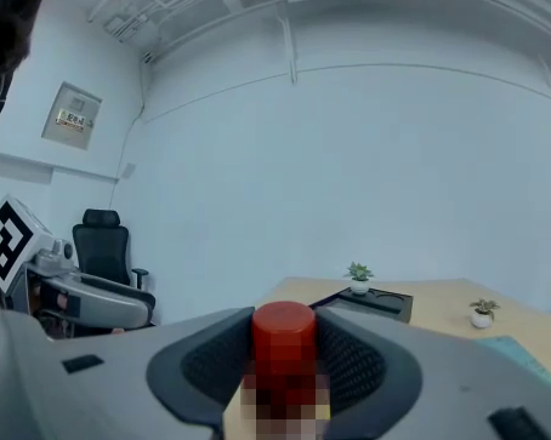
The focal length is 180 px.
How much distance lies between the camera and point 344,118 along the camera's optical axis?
39.32 inches

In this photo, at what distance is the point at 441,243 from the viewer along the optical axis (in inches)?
31.04

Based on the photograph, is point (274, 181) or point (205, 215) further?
point (205, 215)

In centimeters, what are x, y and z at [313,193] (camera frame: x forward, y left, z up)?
(103.6, -22.1, 15.5)

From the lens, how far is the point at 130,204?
1.631 meters

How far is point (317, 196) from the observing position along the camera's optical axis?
40.53 inches

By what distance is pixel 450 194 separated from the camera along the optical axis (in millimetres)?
778

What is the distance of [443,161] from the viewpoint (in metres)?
0.795

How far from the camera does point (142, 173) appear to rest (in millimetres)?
1585

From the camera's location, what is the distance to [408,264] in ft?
2.771

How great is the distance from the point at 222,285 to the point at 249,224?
467mm

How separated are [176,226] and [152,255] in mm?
421

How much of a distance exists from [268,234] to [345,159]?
638 millimetres

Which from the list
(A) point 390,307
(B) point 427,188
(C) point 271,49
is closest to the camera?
(A) point 390,307

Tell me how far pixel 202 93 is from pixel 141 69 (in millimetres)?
1216

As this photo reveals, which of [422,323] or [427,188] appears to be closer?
[422,323]

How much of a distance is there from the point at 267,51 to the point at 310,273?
1754 millimetres

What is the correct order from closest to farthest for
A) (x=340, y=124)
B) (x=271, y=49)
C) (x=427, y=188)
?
(x=427, y=188), (x=340, y=124), (x=271, y=49)

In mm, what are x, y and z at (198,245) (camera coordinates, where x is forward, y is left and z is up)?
(1287, 565, -187)

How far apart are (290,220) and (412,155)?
0.809 meters

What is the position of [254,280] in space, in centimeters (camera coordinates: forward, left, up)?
(112.8, 13.6, -38.5)

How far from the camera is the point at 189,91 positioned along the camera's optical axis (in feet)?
4.770

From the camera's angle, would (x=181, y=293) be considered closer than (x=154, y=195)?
Yes
